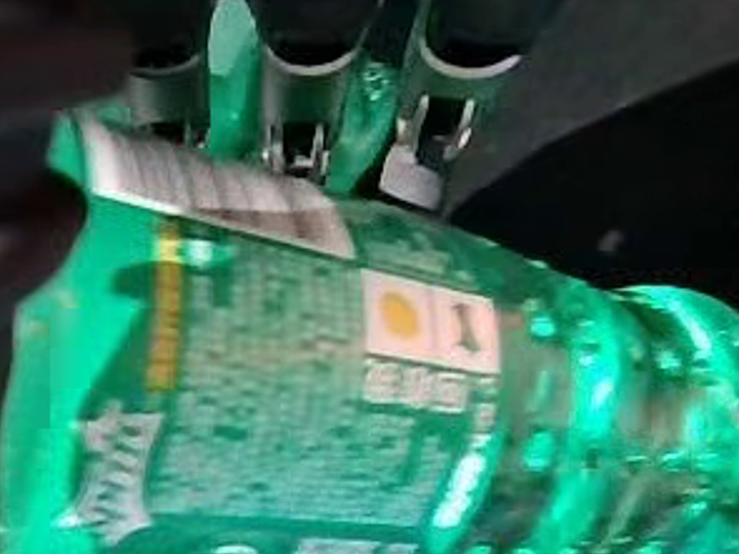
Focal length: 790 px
(1) If you measured straight from point (x=655, y=204) to point (x=6, y=377) with a ruler, what would you get? (Unit: cm) Reply in plain English.
Solution: 22.4 cm
(2) Point (x=26, y=216) and point (x=655, y=204): how much farther off is the second one? (Unit: cm) Reply in plain English.
Solution: Estimated 20.0 cm.
(3) What's farther from the viewpoint: point (x=609, y=18) or point (x=63, y=186)? Reply in plain English.
Solution: Point (x=609, y=18) is the farther one.
(4) What's the z-distance of point (x=592, y=159) from the camera? (Unit: cm) Reply in plain English.
Solution: Roughly 27.4 cm from the viewpoint.
(5) Could you tell me how far apart point (x=26, y=216) and point (x=63, y=186) really are? (Unit: cm) Reply in plain English.
Solution: Just about 0.6 cm.
(6) camera to point (x=6, y=377) distance pls
(Unit: cm) Reply in plain English.
Solution: That's 6.2 cm.
